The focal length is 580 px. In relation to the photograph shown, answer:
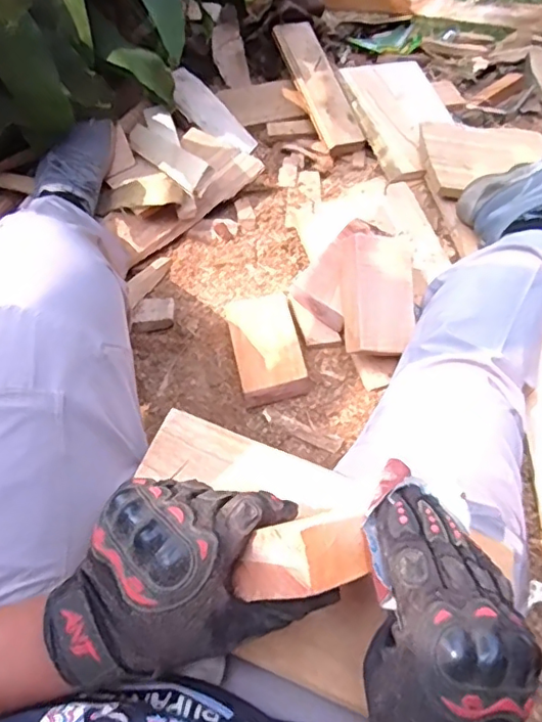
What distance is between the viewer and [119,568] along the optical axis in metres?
0.327

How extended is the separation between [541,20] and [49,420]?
1446 mm

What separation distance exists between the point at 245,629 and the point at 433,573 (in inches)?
4.44

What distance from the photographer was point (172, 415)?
54.6 centimetres

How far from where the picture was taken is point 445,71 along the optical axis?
4.387 ft

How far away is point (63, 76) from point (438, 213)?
0.638 meters

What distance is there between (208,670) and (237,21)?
1372mm

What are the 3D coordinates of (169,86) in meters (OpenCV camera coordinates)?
(-0.179, -0.483, 1.018)

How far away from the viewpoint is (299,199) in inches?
40.41

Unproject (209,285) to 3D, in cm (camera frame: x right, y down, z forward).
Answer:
(-10.0, -12.2, 93.9)

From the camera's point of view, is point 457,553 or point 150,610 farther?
point 457,553

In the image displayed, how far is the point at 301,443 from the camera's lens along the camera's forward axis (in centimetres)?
76.5

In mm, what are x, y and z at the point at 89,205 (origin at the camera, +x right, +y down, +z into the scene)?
(-298, -256, 951)

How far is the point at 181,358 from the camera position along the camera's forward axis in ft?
2.778

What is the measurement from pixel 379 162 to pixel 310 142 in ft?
0.564

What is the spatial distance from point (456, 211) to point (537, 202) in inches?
5.00

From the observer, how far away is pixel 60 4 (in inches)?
35.57

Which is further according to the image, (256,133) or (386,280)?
(256,133)

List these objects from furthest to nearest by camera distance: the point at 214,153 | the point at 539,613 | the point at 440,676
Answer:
1. the point at 214,153
2. the point at 539,613
3. the point at 440,676

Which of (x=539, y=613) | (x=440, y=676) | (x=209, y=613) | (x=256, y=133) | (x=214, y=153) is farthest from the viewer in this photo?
(x=256, y=133)

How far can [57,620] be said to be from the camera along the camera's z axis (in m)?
0.328

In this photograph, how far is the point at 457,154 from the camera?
1.032 metres

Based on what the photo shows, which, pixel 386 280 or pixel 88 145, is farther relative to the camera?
pixel 88 145
